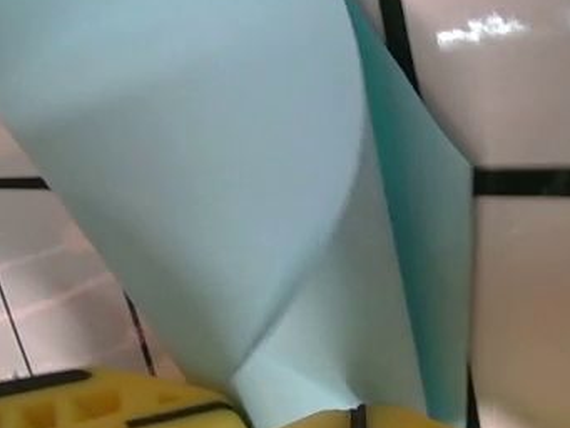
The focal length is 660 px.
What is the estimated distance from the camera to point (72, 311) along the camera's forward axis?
0.668 ft

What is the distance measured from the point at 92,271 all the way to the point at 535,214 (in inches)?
5.26

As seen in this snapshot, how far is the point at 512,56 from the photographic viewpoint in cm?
7.4

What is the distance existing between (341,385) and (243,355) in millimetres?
29

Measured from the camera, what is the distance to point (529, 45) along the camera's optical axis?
72 millimetres

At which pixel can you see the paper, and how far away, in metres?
(179, 92), 0.121 metres

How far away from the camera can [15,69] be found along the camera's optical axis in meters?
0.168

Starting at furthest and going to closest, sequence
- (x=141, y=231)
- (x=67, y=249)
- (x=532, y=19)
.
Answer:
(x=67, y=249) > (x=141, y=231) > (x=532, y=19)

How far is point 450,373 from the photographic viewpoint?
0.096 meters

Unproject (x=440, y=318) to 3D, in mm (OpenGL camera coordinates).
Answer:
(22, -15, -94)

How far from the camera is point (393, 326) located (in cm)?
10.1

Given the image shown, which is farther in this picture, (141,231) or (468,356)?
(141,231)

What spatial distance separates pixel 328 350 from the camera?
11.4 centimetres

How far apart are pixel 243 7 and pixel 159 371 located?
0.106m

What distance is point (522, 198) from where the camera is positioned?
7.9cm

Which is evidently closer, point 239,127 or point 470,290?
point 470,290

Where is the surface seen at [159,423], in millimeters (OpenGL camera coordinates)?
(-25, -43, -139)

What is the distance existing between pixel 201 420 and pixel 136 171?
54 millimetres
